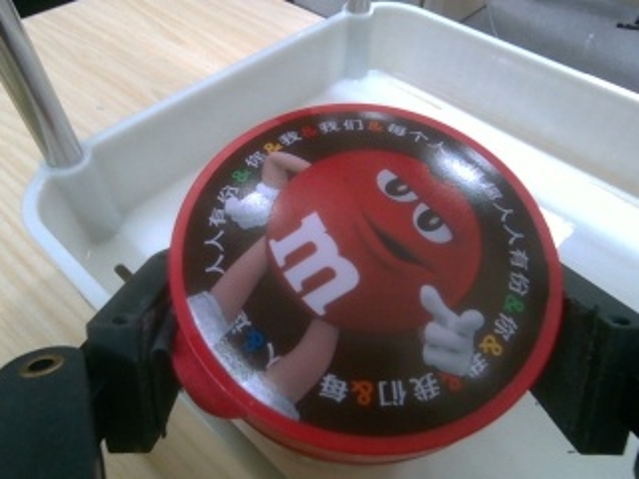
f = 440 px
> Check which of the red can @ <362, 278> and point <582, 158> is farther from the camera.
point <582, 158>
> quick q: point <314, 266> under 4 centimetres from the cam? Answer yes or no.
no
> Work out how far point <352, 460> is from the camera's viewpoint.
~6.4 centimetres
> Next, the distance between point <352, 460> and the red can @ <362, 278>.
~2.7 centimetres
